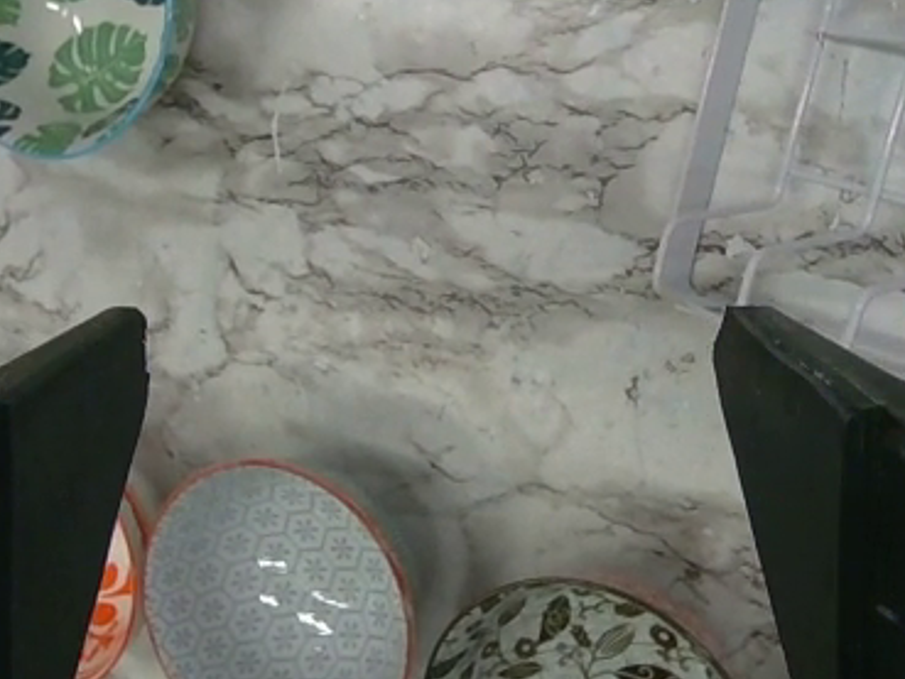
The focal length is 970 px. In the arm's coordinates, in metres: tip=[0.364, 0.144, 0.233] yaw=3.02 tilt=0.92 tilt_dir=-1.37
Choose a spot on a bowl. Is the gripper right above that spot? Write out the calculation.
Bowl: at (278, 604)
Going straight down, the gripper lands at: (672, 239)
Error right in the picture: about -0.148 m
Error up in the picture: about -0.145 m
Picture right, in the arm's axes = (cos(yaw), sin(yaw)) = (cos(3.02), sin(3.02)) = (-0.993, 0.121)
Picture up, in the arm's axes = (-sin(yaw), cos(yaw)) = (-0.121, -0.993)
Move = error right * picture right + error up * picture up = -0.148 * (-0.993, 0.121) + (-0.145) * (-0.121, -0.993) = (0.165, 0.126) m
New position = tip + move = (0.364, 0.144) + (0.165, 0.126) = (0.529, 0.270) m
Distance to move = sqrt(0.165^2 + 0.126^2) = 0.208 m
Lined up (within 0.02 m)? 0.208 >= 0.02, so no
